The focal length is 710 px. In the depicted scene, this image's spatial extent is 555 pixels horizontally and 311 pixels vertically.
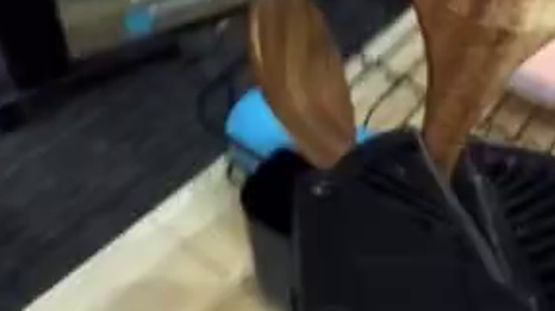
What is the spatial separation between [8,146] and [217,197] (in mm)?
1278

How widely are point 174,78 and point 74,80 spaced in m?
0.255

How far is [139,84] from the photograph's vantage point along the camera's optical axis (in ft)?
6.017

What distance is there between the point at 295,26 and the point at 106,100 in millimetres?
1506

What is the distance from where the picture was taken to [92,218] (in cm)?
155.4

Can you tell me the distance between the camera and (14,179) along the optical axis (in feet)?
5.322

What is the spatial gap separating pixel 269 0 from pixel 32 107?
1.554 meters

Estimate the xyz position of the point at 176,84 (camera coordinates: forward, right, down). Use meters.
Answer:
(1.835, -0.263, -0.186)

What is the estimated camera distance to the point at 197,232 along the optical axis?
539 mm

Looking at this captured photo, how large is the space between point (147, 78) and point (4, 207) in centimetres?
48.7

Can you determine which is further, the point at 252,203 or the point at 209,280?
the point at 209,280

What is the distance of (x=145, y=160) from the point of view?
1665 millimetres

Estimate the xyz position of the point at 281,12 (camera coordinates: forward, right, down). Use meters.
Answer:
(0.349, 0.002, -0.072)

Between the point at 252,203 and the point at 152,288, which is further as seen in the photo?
the point at 152,288

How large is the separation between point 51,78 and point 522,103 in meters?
1.381

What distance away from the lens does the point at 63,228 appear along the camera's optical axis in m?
1.534

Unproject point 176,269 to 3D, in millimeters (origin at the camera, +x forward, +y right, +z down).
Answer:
(518, -72, 80)

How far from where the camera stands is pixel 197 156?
1.677 metres

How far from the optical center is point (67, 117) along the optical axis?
5.753 feet

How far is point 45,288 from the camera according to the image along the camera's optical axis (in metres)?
1.442
